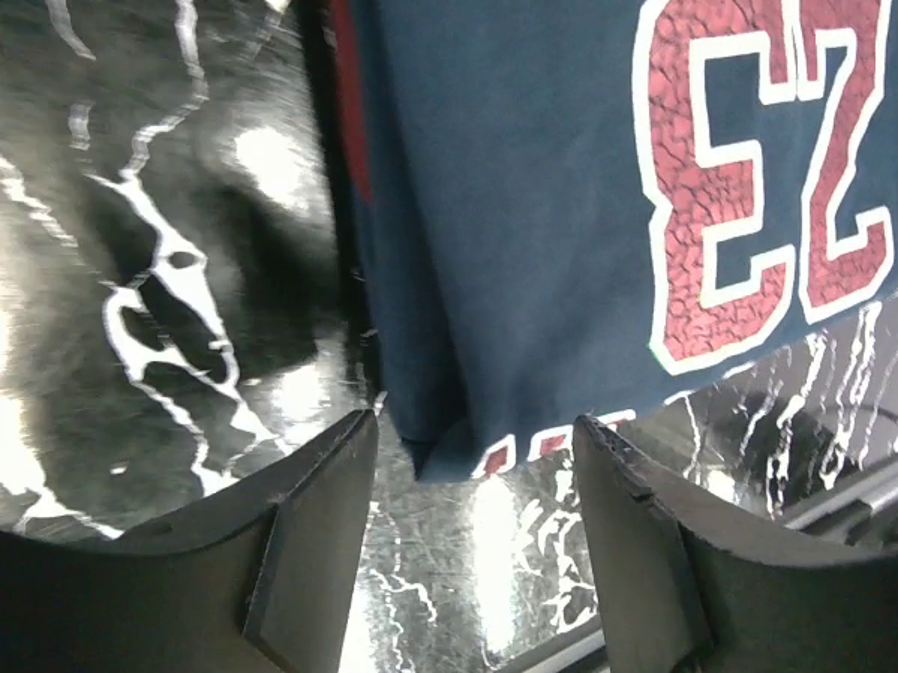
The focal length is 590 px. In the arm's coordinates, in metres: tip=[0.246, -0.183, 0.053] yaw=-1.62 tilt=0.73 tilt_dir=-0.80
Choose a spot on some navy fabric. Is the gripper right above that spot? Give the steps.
Navy fabric: at (507, 225)
Where the gripper would land: (474, 430)
Gap right in the image: about 0.007 m
Gap up in the image: about 0.051 m
Image right, in the arm's axes = (cos(yaw), sin(yaw)) = (cos(-1.62), sin(-1.62)) = (-0.049, -0.999)
Image up, in the arm's axes = (-sin(yaw), cos(yaw)) = (0.999, -0.049)
Move = gap right * image right + gap up * image up = 0.007 * (-0.049, -0.999) + 0.051 * (0.999, -0.049) = (0.051, -0.009) m
New position = tip + move = (0.246, -0.183) + (0.051, -0.009) = (0.297, -0.192) m
Length of the move = sqrt(0.051^2 + (-0.009)^2) = 0.052 m
Lined up (within 0.02 m)? 0.052 >= 0.02, so no
